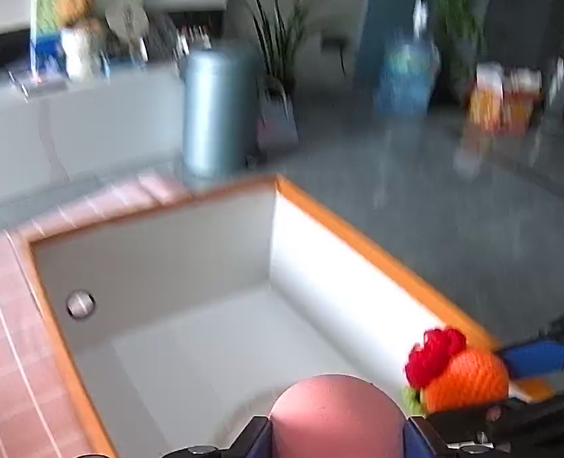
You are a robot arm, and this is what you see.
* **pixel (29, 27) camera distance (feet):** 4.8
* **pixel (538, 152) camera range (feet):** 7.7
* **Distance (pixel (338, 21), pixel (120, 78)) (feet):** 3.9
